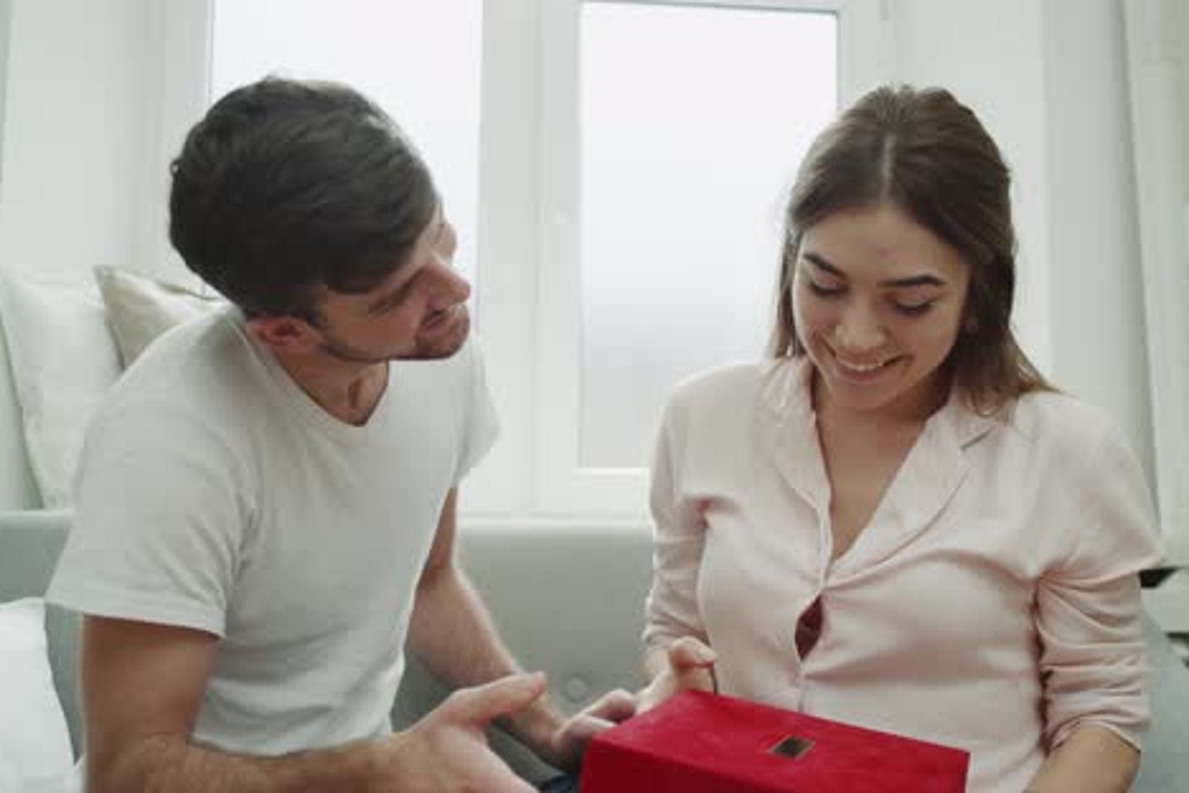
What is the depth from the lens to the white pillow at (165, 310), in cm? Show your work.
Edge pixels: (102, 304), (222, 304)
True size across the line of sight ≈ 21.1 cm
Size in pixels = 222 − 102 = 120 px
Focal length ≈ 980 px
Distance = focal length × true size / size in pixels = 980 × 21.1 / 120 = 172.3 cm
